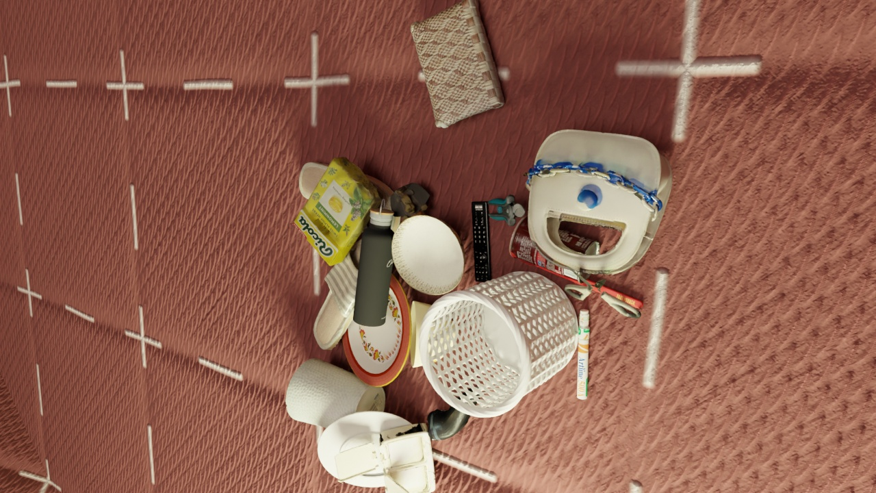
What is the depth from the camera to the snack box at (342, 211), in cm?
117.7
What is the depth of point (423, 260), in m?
1.07
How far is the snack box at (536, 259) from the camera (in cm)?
97.4
